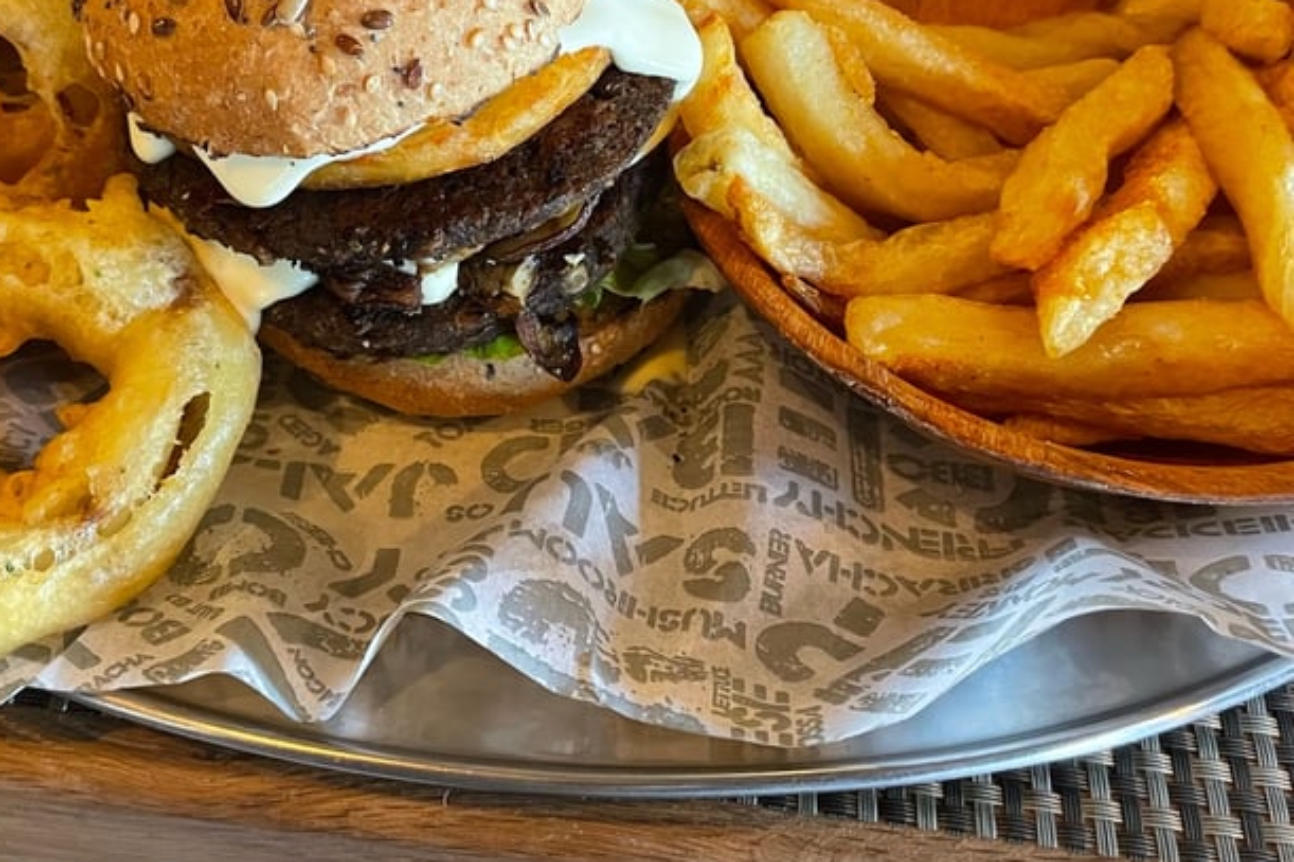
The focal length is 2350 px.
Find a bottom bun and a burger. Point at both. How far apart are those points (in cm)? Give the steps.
Bottom bun: at (479, 375), depth ≈ 47.9 cm
Burger: at (405, 77), depth ≈ 43.6 cm
Gap in the image plane ≈ 6.0 cm
Depth gap = 47.9 - 43.6 = 4.3 cm
Total distance = sqrt(gap in the image plane^2 + depth gap^2) = sqrt(6.0^2 + 4.3^2) = 7.4 cm
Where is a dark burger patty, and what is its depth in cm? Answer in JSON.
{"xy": [433, 200], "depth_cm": 44.9}
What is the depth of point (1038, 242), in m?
0.44
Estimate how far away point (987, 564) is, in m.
0.44
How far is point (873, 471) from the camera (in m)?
0.46
